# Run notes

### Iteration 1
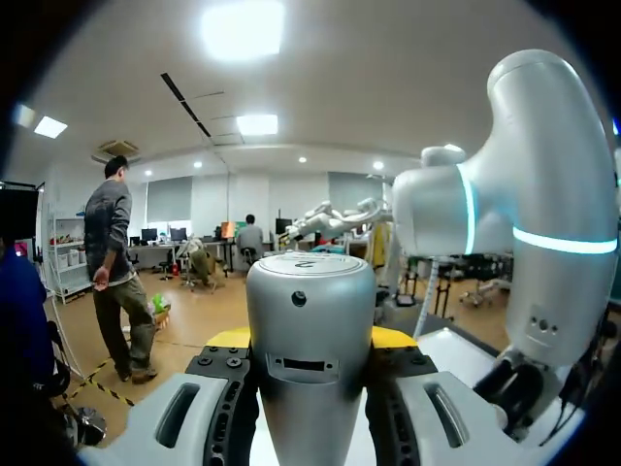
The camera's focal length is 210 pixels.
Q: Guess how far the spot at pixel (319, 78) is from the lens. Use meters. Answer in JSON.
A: {"answer_m": 1.67}

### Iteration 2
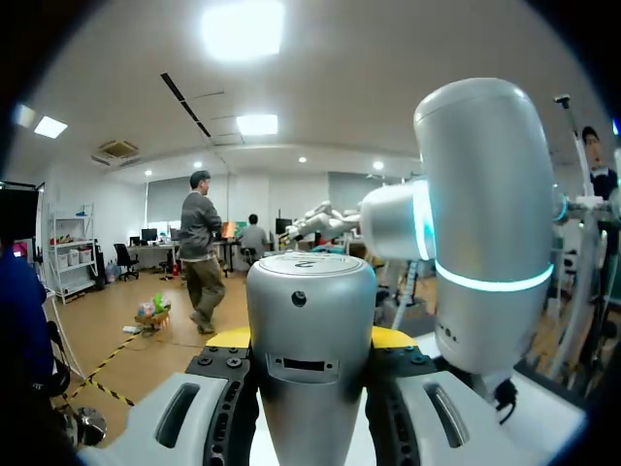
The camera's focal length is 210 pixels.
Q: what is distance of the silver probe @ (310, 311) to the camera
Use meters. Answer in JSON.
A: {"answer_m": 0.06}
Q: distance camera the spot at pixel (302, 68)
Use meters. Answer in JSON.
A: {"answer_m": 1.49}
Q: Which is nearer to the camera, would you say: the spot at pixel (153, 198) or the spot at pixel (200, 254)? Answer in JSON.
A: {"answer": "spot at pixel (200, 254)"}

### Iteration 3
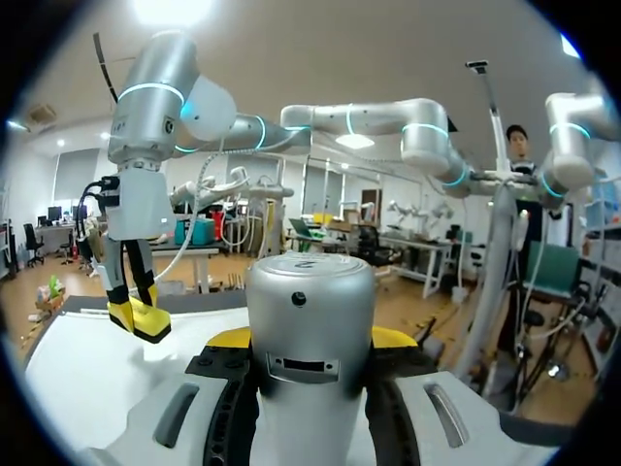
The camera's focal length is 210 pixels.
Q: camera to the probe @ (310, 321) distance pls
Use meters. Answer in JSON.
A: {"answer_m": 0.06}
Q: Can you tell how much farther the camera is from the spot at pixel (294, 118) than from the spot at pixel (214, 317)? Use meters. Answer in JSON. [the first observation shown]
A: {"answer_m": 0.41}
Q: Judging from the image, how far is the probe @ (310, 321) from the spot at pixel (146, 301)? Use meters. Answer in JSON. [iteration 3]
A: {"answer_m": 0.30}
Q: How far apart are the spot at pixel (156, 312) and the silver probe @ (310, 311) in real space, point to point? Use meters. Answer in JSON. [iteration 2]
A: {"answer_m": 2.50}
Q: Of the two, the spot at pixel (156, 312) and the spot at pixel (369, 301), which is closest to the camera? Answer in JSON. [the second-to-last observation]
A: {"answer": "spot at pixel (369, 301)"}
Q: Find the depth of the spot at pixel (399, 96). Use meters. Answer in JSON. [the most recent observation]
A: {"answer_m": 1.98}
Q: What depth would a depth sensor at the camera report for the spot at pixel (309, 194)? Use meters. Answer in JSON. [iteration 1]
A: {"answer_m": 4.81}
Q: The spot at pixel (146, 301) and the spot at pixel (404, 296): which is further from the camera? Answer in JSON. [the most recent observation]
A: {"answer": "spot at pixel (404, 296)"}
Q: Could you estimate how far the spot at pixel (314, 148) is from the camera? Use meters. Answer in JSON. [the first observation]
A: {"answer_m": 3.60}
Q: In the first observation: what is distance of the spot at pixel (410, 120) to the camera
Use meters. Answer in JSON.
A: {"answer_m": 2.43}
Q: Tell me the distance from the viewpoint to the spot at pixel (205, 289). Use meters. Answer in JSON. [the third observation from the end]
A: {"answer_m": 3.19}
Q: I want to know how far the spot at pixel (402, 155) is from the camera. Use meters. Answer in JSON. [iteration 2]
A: {"answer_m": 3.94}
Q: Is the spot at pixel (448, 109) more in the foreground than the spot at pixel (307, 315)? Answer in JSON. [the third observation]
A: {"answer": false}
